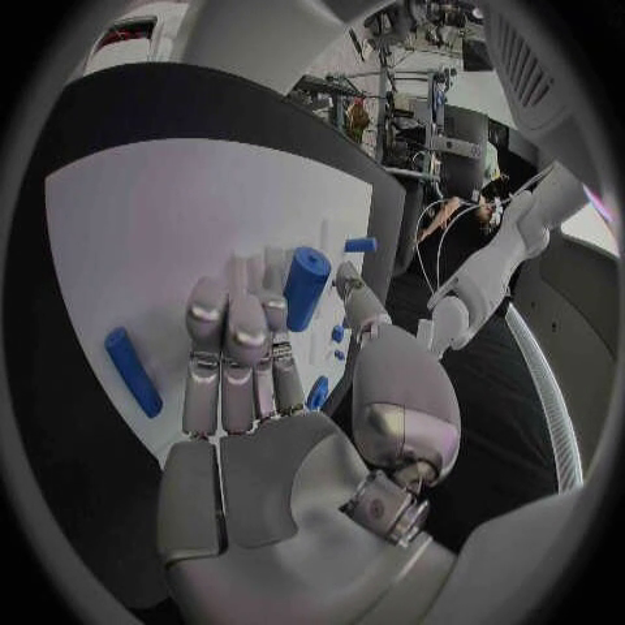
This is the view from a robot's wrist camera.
Find the depth of the blue cylinder near x=305, y=288. Report lengths in centimeters. Number only. -> 15.0
Estimate the distance from the camera to the surface at x=360, y=180. Report lengths in centimeters. Number only. -> 23.4
what depth is the surface at x=322, y=222 at
Report lengths in centimeters. Number only. -> 19.0
